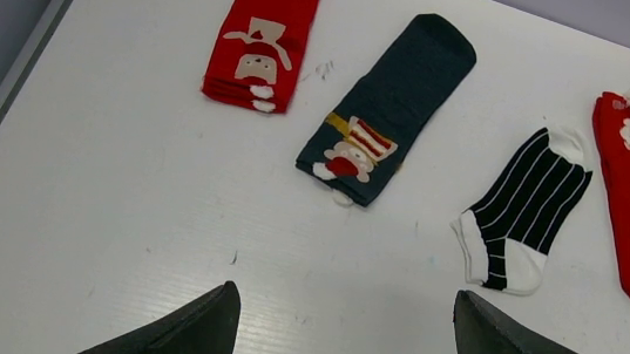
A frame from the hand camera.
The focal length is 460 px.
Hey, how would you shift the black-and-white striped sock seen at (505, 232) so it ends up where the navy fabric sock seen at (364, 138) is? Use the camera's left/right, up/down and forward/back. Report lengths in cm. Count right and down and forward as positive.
-13.4, -8.9, +0.0
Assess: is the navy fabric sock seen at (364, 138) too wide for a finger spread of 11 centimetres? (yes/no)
no
